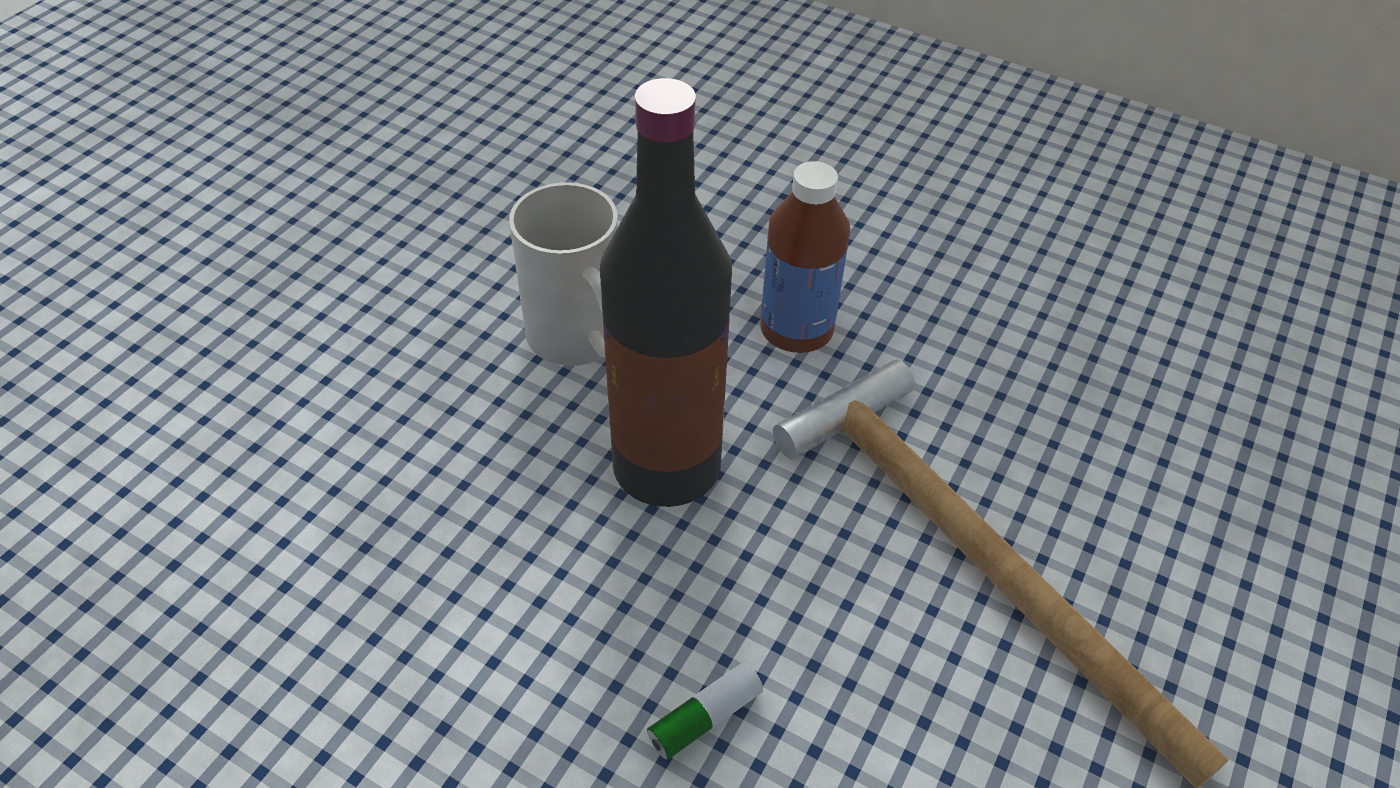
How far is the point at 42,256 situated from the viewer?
0.905 meters

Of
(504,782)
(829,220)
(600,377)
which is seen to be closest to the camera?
(504,782)

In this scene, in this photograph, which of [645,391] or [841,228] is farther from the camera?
[841,228]

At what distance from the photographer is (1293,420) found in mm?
819

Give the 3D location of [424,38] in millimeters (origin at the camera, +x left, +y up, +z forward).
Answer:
(277, 357, 1122)

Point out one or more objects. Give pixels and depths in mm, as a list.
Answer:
- battery [704,710]: 642 mm
- bottle [666,314]: 617 mm

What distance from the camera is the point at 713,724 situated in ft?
2.116

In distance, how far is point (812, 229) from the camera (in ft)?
2.524

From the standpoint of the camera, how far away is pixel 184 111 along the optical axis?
103.5 centimetres

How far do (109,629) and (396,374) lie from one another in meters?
0.254

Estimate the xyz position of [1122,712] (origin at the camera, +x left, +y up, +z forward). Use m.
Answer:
(-0.248, -0.187, 0.657)

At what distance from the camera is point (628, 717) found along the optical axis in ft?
2.164

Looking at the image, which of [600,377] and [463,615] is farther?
[600,377]

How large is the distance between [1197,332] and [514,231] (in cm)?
53.2

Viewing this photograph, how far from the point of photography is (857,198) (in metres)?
0.973

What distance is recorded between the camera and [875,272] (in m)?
0.913

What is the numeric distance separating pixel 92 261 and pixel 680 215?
57.1 centimetres

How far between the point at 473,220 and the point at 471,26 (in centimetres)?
30.1
